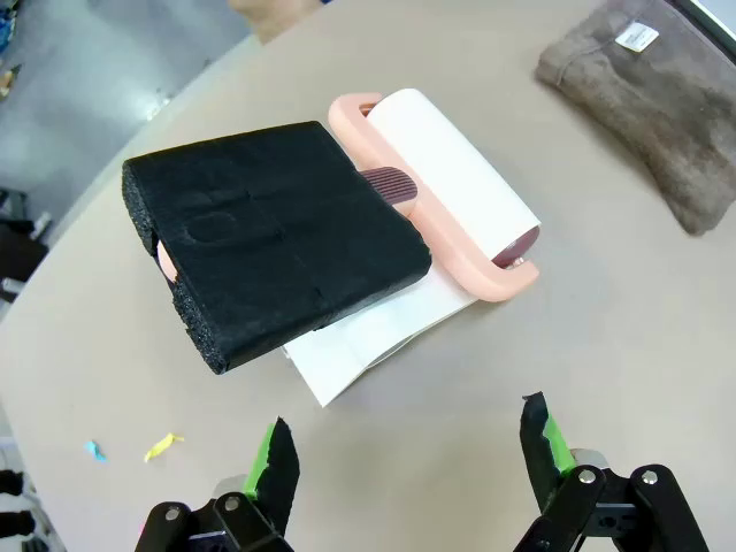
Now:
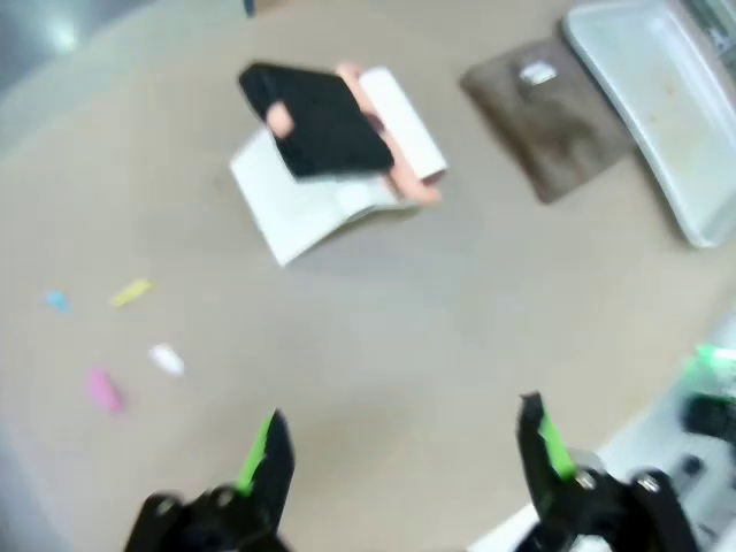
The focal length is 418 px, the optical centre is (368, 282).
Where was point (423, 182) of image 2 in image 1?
[499, 263]
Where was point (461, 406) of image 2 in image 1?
out of view
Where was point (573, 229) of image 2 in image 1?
[734, 262]
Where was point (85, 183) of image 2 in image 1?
[94, 316]
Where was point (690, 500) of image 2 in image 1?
out of view
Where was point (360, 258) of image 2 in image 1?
[431, 380]
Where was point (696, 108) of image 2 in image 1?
out of view
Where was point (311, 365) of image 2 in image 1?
[379, 527]
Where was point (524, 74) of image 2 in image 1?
[618, 41]
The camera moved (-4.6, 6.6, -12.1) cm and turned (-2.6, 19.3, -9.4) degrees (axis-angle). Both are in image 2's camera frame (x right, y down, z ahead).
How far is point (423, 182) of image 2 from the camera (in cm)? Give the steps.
Match in image 1: (499, 263)
Lens distortion: small
Without the rotation = (499, 263) rotated by (2.6, -19.3, 9.4) degrees = (358, 255)
Disparity in y = 255 - 182 = 73 px
Pixels from centre = 255 - 282 = -27 px
Depth = (focal length × move down - pixels from centre × move ahead) / disparity = (418 × 6.6 - (-27) × (-12.1)) / 73 = (2758.8 - 326.7) / 73 = 2432.1 / 73 = 33.3 cm
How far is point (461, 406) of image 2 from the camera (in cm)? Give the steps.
Match in image 1: out of view, so can't triangulate
Depth by eye ≈ 36.0 cm
